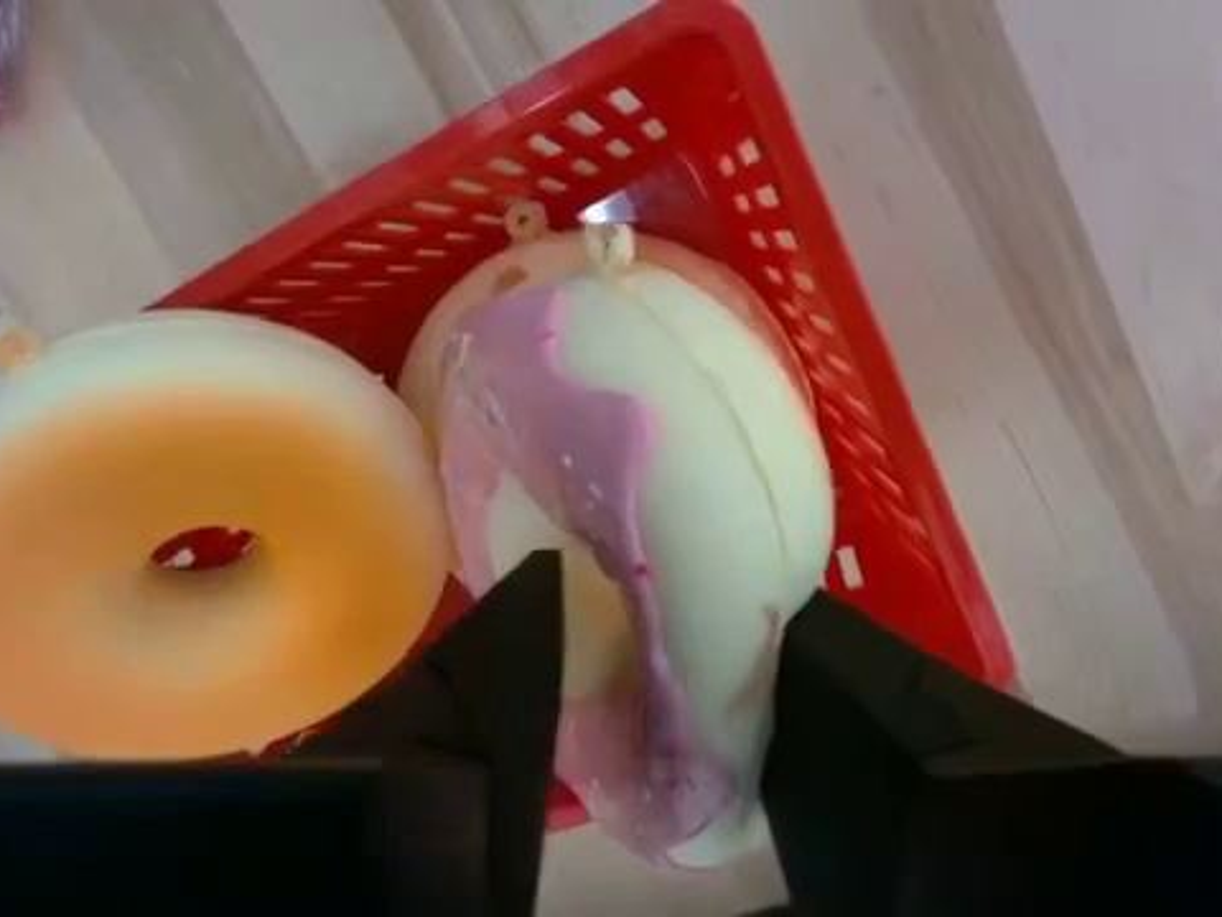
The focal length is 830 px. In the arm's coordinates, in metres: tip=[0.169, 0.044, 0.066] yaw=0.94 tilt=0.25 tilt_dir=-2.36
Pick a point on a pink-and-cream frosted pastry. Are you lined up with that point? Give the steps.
Pink-and-cream frosted pastry: pixel (637, 485)
Going straight down, the gripper lands at: (661, 591)
Offset right in the picture: about 0.000 m
Offset up in the picture: about 0.022 m
Picture right, in the arm's axes = (cos(yaw), sin(yaw)) = (cos(0.94), sin(0.94)) = (0.590, 0.808)
Picture up, in the arm's axes = (-sin(yaw), cos(yaw)) = (-0.808, 0.590)
Move = offset right * picture right + offset up * picture up = 0.000 * (0.590, 0.808) + 0.022 * (-0.808, 0.590) = (-0.018, 0.013) m
New position = tip + move = (0.169, 0.044) + (-0.018, 0.013) = (0.151, 0.057) m
Distance to move = sqrt((-0.018)^2 + 0.013^2) = 0.022 m
Lined up (within 0.02 m)? 0.022 >= 0.02, so no
